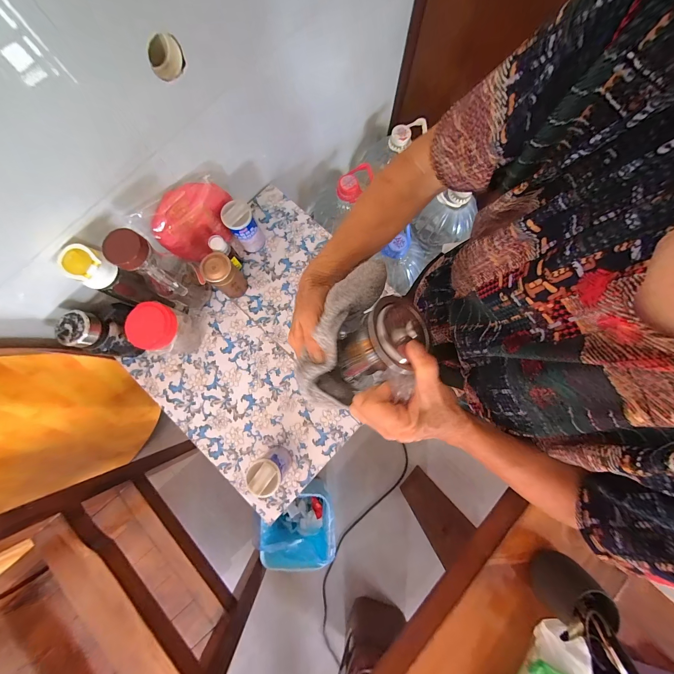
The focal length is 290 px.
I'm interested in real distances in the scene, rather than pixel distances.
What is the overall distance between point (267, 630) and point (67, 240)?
4.636 ft

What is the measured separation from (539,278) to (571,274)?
19 millimetres

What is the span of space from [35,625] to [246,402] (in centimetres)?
76.4

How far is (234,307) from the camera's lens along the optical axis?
700 millimetres

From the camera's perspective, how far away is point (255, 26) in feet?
1.365

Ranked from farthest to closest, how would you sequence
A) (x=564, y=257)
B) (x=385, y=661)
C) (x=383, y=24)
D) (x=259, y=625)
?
(x=259, y=625) > (x=383, y=24) > (x=385, y=661) > (x=564, y=257)

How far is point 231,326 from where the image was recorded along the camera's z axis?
694 millimetres

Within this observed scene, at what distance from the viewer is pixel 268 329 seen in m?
0.694

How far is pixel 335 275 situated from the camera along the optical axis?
13.54 inches

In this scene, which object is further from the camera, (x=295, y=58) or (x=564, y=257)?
(x=295, y=58)

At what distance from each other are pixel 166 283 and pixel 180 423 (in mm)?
336

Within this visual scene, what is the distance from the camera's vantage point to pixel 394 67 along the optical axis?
0.834m

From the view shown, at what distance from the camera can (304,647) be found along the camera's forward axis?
1.059 meters

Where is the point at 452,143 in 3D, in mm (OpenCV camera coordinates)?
(106, -179, 264)

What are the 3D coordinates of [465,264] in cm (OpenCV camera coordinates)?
(13.4, -7.6, 29.9)

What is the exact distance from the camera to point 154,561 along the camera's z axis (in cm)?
73.9

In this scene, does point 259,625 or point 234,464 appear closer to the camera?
point 234,464

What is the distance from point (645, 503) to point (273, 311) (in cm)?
64.6

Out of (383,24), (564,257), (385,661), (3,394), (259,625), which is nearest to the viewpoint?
(564,257)

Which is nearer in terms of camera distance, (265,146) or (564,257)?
(564,257)

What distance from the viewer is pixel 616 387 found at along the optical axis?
19.3 centimetres

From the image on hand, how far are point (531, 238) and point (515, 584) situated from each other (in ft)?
1.903

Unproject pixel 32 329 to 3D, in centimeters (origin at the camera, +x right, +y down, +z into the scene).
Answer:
(-58.0, -1.4, 54.7)
